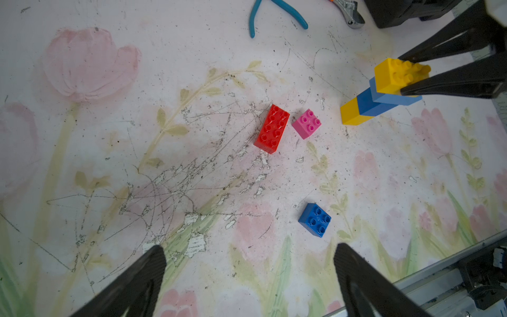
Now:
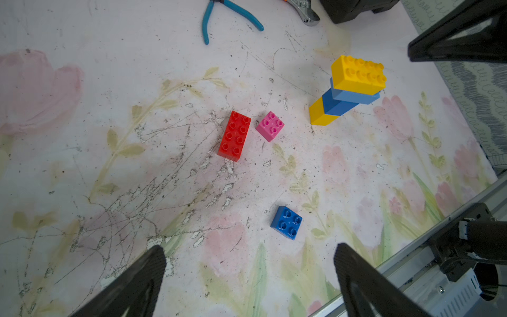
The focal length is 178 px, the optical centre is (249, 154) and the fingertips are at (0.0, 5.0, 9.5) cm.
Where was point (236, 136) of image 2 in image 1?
[274, 129]
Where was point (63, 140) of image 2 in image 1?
[120, 113]
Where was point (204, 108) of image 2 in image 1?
[245, 99]
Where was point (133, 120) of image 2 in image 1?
[181, 102]
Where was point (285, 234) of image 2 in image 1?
[313, 231]
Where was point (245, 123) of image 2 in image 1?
[284, 118]
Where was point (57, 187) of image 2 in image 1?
[113, 155]
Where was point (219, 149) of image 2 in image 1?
[256, 139]
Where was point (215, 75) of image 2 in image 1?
[257, 68]
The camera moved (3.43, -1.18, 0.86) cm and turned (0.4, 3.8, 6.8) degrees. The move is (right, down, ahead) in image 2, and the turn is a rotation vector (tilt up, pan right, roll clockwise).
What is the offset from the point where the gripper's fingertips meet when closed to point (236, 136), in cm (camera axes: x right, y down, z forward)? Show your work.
Same point in image 1: (274, 129)
Lens distortion: small
Without the rotation = (274, 129) rotated by (-0.4, -3.8, -6.8) degrees = (259, 128)
Disparity in x = 259 - 236 = 23 px
Pixels from centre = 259 - 249 = 10 px
Depth = (focal length * move right - pixels from centre * move ahead) / disparity = (178 * 3.43 - 10 * 0.86) / 23 = (610.54 - 8.6) / 23 = 601.94 / 23 = 26.2 cm
Right of the camera ≈ -2.0 cm
Down from the camera ≈ -2.5 cm
Offset = (right, down, depth) - fingertips = (-2.0, -2.5, 26.2) - (0.0, 5.0, 9.5) = (-2.0, -7.5, 16.7) cm
Is that point where the fingertips would close? no
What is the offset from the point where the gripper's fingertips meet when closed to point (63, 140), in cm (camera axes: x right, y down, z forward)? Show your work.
Same point in image 1: (120, 113)
Lens distortion: small
Without the rotation = (120, 113) rotated by (-0.4, -3.8, -6.8) degrees = (97, 129)
Disparity in x = 97 - 63 = 34 px
Pixels from centre = 97 - 249 = -152 px
Depth = (focal length * move right - pixels from centre * move ahead) / disparity = (178 * 3.43 - (-152) * 0.86) / 34 = (610.54 - (-130.72)) / 34 = 741.26 / 34 = 21.8 cm
Right of the camera ≈ -22.9 cm
Down from the camera ≈ -1.6 cm
Offset = (right, down, depth) - fingertips = (-22.9, -1.6, 21.8) - (0.0, 5.0, 9.5) = (-22.9, -6.6, 12.3) cm
Is that point where the fingertips would close? no
